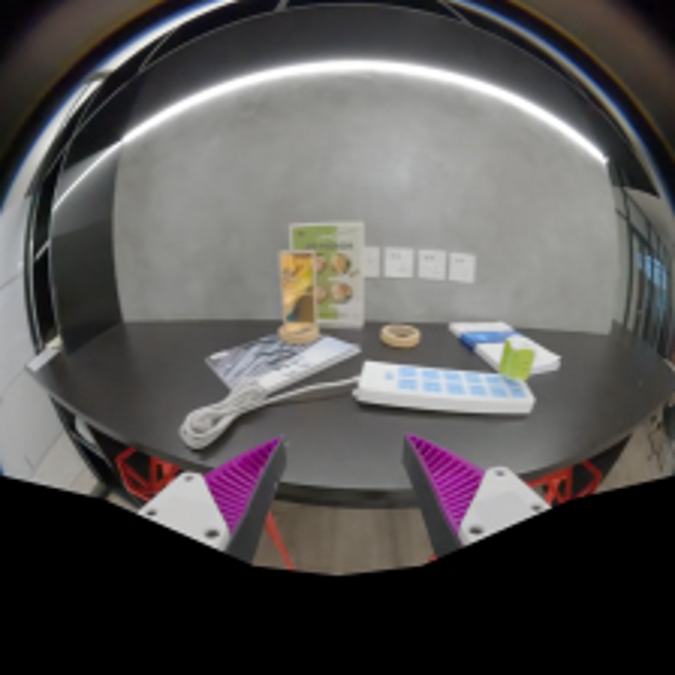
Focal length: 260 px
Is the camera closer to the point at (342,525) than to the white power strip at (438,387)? no
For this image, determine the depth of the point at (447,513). approximately 7.3 centimetres
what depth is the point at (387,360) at approximately 58.7 centimetres
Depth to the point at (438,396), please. approximately 39.6 centimetres
